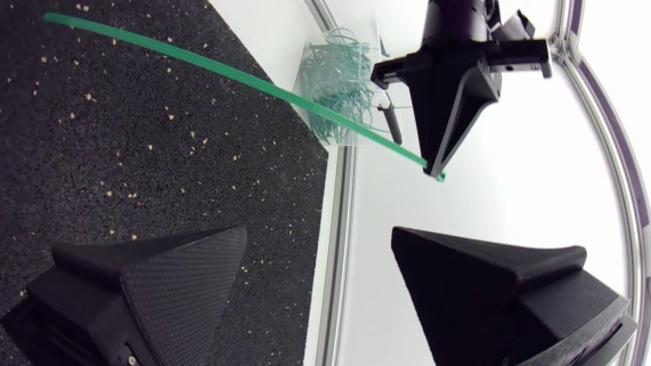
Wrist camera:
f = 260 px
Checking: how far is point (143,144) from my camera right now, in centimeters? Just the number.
18.7

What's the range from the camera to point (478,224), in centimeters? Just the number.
48.9

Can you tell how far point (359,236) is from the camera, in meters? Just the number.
0.597

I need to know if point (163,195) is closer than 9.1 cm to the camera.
No

